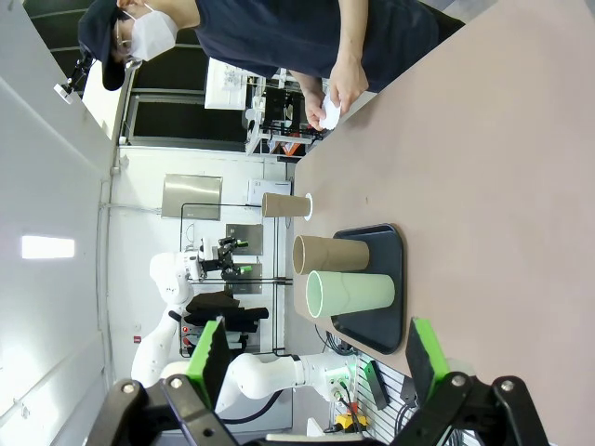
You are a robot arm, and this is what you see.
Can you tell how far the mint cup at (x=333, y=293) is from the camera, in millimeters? About 581 mm.
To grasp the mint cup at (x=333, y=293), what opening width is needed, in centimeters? About 7.3 cm.
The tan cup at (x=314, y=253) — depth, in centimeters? About 68.3 cm.
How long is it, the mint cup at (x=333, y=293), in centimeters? About 17.3 cm.
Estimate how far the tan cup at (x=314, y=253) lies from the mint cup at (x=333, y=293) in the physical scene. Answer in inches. About 4.9 in.
